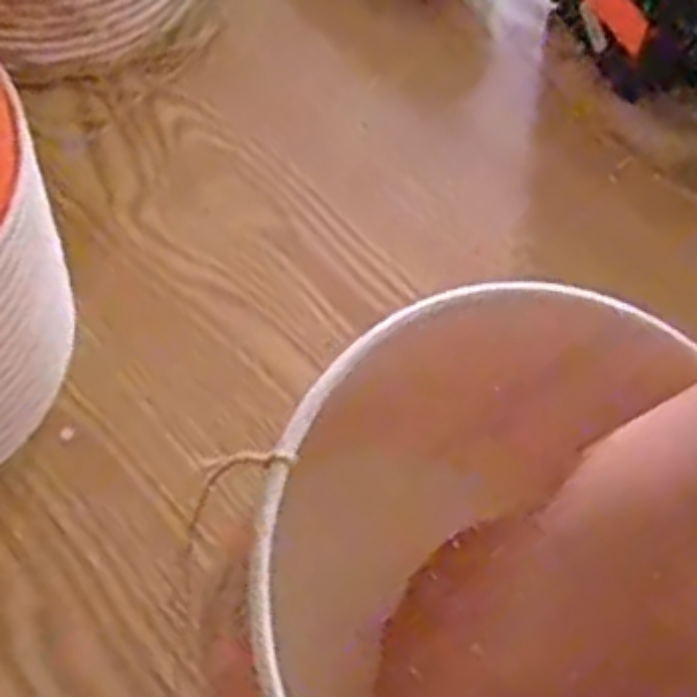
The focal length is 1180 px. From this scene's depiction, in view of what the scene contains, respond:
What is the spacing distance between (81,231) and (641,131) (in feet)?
0.85

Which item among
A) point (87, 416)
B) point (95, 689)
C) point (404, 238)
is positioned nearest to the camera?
point (95, 689)

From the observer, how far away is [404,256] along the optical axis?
1.709 feet

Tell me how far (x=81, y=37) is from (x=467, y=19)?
18.9 centimetres

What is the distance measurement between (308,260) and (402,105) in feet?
0.33

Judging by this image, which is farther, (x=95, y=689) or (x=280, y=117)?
(x=280, y=117)

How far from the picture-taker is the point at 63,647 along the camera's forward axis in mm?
425

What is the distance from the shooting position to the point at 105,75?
0.56m

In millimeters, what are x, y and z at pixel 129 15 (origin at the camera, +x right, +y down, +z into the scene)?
(-103, -156, 553)

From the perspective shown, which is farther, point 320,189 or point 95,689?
point 320,189

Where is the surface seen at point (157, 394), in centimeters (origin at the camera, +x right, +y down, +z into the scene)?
(-7.8, 1.9, 47.9)

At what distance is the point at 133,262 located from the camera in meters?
0.51

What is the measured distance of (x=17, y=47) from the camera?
53.8cm

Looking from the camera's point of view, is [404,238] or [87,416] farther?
[404,238]

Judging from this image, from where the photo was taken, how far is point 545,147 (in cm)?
55.8

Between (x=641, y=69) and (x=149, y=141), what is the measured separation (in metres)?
0.23

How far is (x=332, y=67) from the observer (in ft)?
1.89

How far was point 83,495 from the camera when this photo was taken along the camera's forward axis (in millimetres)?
456

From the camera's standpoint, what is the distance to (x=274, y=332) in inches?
19.58

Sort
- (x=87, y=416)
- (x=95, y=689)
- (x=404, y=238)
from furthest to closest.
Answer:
(x=404, y=238)
(x=87, y=416)
(x=95, y=689)

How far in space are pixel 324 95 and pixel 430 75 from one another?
0.05 m

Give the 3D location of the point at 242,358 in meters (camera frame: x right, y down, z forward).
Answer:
(-0.044, 0.004, 0.491)
